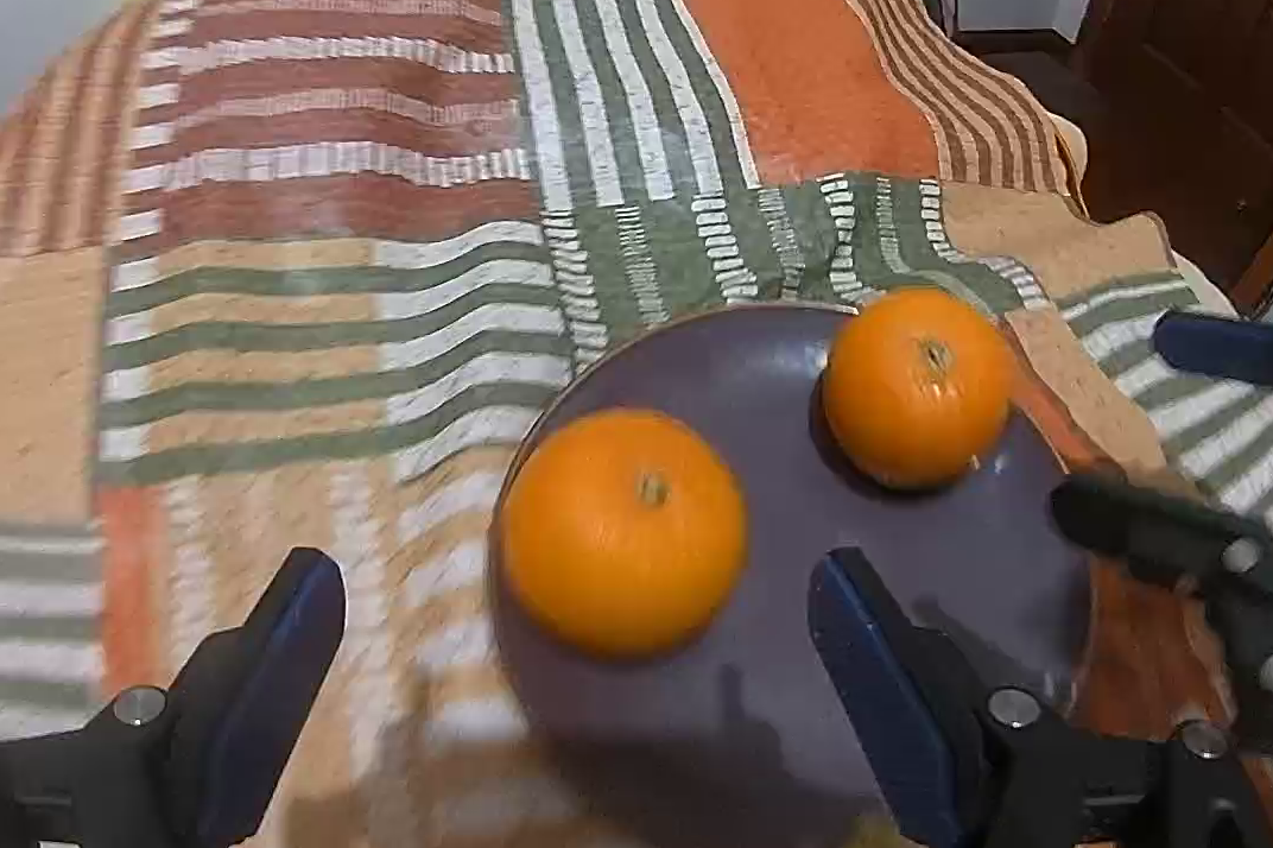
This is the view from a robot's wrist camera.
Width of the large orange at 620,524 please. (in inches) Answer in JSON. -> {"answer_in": 2.5}
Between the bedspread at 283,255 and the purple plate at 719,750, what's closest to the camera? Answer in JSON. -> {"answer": "purple plate"}
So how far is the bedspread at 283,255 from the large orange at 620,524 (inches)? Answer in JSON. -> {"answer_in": 7.4}
